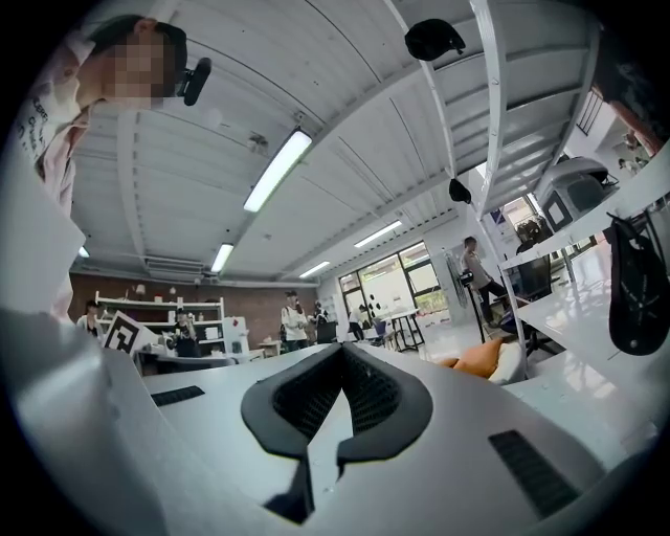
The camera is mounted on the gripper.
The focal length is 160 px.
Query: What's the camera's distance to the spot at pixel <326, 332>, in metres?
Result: The camera is 3.148 m from the spot at pixel <326, 332>.
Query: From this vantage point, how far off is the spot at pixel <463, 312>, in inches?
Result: Estimated at 118.7 in.
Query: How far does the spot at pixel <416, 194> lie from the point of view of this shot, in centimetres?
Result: Maybe 266.3 cm.
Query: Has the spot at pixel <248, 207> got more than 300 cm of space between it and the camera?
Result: No
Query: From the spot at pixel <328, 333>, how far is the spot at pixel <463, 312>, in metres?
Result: Just about 3.083 m.
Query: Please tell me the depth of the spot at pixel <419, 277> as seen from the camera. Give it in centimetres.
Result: Roughly 421.6 cm.
